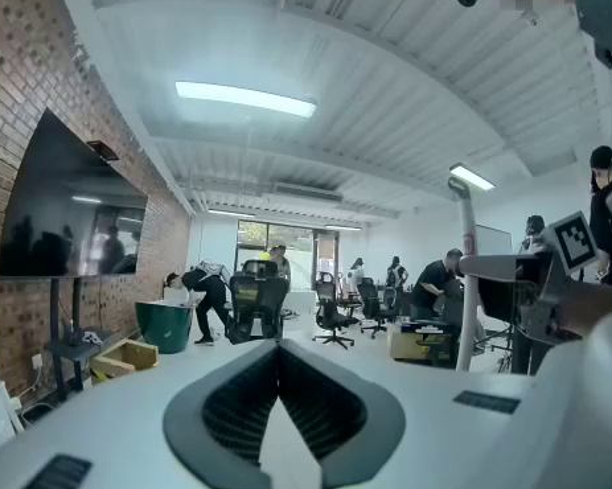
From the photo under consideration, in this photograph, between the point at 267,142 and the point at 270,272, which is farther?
the point at 267,142

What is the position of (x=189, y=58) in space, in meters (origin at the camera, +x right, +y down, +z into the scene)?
(-1.076, -1.811, 1.286)

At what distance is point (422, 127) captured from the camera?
2.326m

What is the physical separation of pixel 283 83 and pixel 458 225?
16.113ft

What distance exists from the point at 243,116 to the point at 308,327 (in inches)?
167.64

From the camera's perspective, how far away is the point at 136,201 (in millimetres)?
1356

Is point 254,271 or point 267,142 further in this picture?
point 267,142

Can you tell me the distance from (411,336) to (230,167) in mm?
3796

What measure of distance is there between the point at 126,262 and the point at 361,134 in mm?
3148

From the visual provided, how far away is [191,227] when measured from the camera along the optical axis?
5.303m

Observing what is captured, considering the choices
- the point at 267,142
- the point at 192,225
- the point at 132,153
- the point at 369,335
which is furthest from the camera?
the point at 192,225

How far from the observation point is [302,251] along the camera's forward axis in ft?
19.448

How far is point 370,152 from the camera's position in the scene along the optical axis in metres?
3.015

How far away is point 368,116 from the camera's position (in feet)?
7.342

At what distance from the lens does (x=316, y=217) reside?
19.454 feet

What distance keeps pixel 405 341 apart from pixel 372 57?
266.1cm

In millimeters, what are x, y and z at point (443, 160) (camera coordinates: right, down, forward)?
(2442, -1432, 3043)

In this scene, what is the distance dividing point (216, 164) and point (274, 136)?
1.400m

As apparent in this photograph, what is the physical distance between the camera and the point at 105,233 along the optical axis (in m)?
0.976

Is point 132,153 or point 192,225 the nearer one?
point 132,153

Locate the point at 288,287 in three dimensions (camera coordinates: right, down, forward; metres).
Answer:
(-0.159, 0.409, 1.871)

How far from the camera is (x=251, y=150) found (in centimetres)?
261.1

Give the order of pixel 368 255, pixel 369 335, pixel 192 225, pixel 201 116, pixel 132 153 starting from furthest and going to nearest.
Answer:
pixel 368 255 → pixel 192 225 → pixel 369 335 → pixel 201 116 → pixel 132 153
